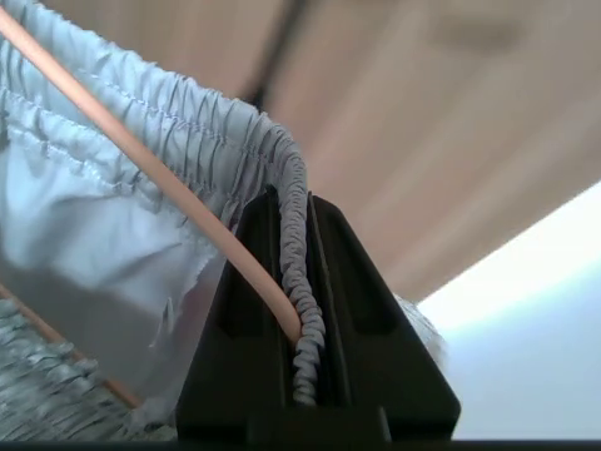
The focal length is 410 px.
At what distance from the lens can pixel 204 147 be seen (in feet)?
0.56

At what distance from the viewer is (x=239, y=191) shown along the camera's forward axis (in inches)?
6.72

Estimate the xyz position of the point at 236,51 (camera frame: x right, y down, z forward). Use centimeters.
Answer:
(-9.9, -26.4, 60.2)

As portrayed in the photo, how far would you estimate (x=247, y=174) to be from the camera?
0.17 metres

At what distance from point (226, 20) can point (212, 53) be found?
5.7cm

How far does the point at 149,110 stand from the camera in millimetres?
169

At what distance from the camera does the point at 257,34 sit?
1.913 ft

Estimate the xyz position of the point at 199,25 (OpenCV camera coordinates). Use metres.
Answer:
(-0.146, -0.288, 0.564)

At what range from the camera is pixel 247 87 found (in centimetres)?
66.3

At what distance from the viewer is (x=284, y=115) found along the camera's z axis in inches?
28.86

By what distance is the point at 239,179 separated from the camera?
6.62 inches

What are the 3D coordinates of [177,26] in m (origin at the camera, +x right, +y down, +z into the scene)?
(-0.179, -0.287, 0.563)

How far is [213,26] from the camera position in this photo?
0.57 metres
